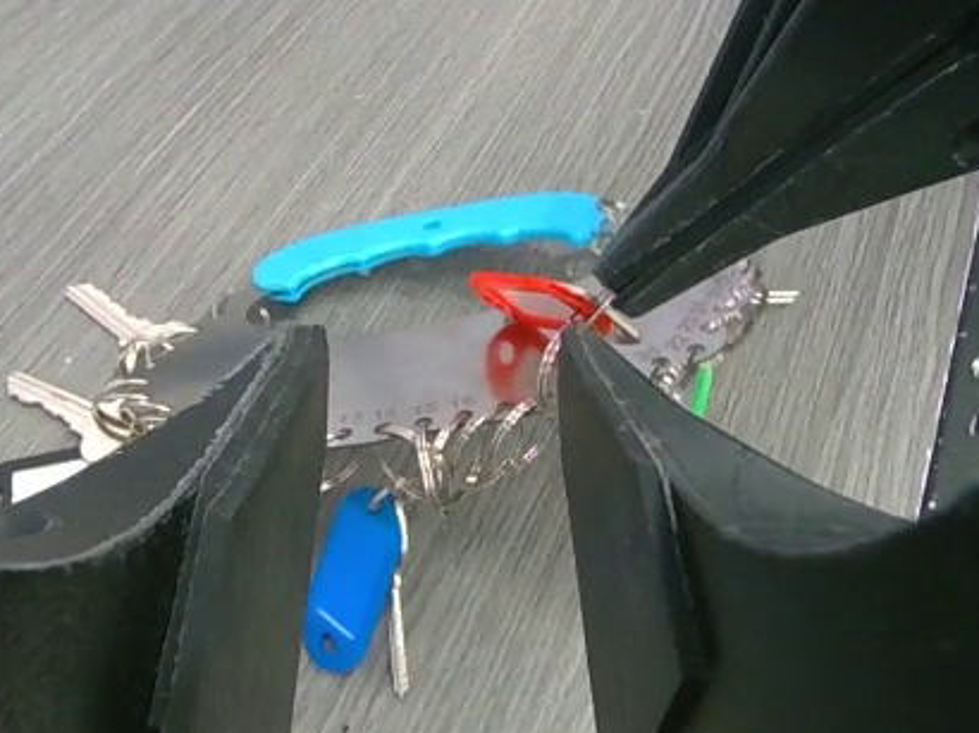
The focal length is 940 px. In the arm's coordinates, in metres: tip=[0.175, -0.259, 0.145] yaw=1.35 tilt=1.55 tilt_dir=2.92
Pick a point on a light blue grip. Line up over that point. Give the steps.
Light blue grip: pixel (294, 270)
Going straight down, the gripper lands at: (418, 607)
Error right in the image ≈ -0.042 m
Error up in the image ≈ 0.098 m
Image right, in the arm's axes = (cos(yaw), sin(yaw)) = (cos(1.35), sin(1.35)) = (0.219, 0.976)
Image up, in the arm's axes = (-sin(yaw), cos(yaw)) = (-0.976, 0.219)
Move = error right × image right + error up × image up = -0.042 × (0.219, 0.976) + 0.098 × (-0.976, 0.219) = (-0.105, -0.020) m
New position = tip + move = (0.175, -0.259) + (-0.105, -0.020) = (0.070, -0.279) m
Length of the move = √((-0.105)² + (-0.020)²) = 0.107 m
Lined up to begin with (within 0.02 m)? 0.107 ≥ 0.02, so no
